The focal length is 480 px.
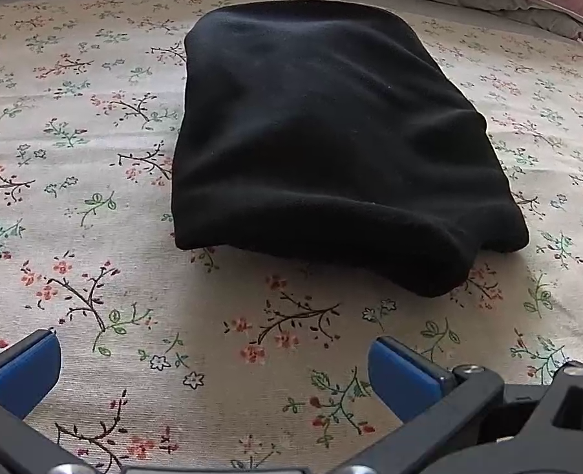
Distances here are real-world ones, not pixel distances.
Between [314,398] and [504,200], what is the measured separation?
19.0 cm

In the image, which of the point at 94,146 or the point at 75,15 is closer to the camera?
the point at 94,146

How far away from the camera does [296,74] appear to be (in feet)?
1.010

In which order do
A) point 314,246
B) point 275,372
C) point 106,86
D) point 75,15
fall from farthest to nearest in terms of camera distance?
1. point 75,15
2. point 106,86
3. point 314,246
4. point 275,372

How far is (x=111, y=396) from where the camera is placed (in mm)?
187

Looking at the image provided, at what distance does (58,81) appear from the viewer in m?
0.386

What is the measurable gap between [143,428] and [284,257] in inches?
4.58

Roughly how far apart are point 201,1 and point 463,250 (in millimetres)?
492

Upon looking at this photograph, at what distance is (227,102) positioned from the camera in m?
0.293

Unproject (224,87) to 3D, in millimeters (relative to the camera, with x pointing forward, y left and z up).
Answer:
(300, 42, 97)

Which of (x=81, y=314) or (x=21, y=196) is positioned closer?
(x=81, y=314)

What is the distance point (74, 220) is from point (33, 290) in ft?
0.181

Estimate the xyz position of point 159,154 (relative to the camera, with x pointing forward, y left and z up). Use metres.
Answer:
(0.310, 0.088, 0.055)

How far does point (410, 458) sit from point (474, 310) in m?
0.202

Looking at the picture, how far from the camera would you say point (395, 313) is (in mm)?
244

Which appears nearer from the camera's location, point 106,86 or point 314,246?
point 314,246

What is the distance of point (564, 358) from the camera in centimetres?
23.6

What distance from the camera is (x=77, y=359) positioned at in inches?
7.70

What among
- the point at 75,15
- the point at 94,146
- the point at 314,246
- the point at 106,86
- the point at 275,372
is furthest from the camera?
the point at 75,15

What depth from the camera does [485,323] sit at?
24.8 cm

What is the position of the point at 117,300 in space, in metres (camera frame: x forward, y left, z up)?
(0.223, 0.084, -0.032)

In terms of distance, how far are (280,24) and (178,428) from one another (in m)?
0.307

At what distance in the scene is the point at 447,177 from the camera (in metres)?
0.301
